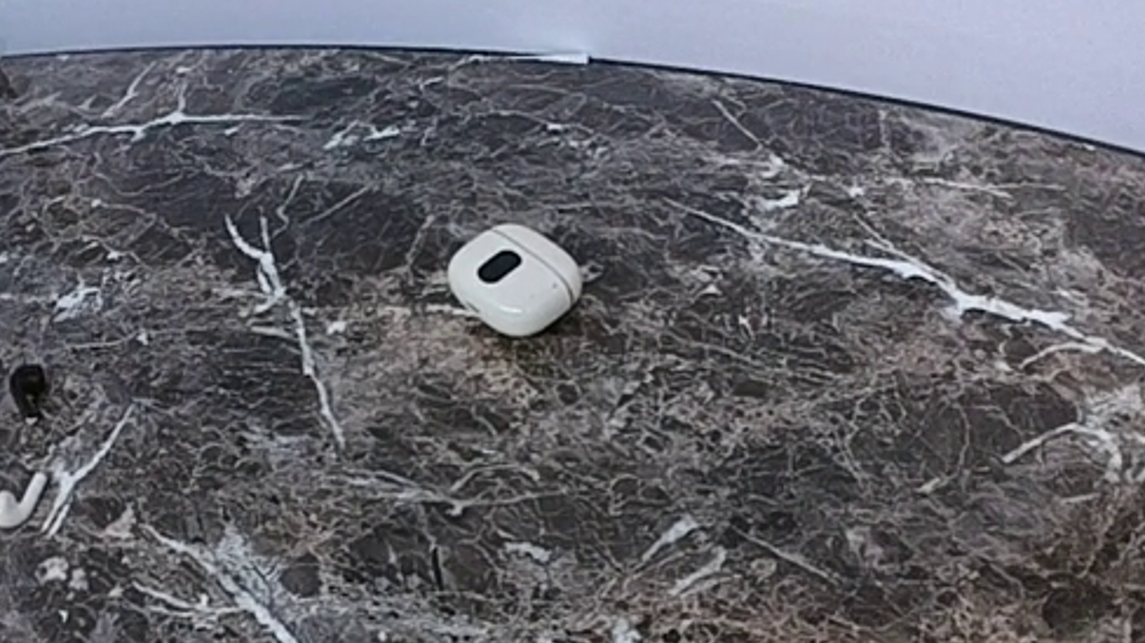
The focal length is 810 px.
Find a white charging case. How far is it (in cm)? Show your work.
Position in the image: (515, 280)
Opposite edges: (480, 314), (551, 242)
Apparent size = sqrt((551 - 480)^2 + (314 - 242)^2) = 101 px
Actual size ≈ 4.2 cm
Depth = focal length * actual size / apparent size = 810 * 4.2 / 101 = 33.7 cm
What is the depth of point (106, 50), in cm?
63.7
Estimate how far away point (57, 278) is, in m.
0.406
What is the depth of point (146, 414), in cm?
33.2
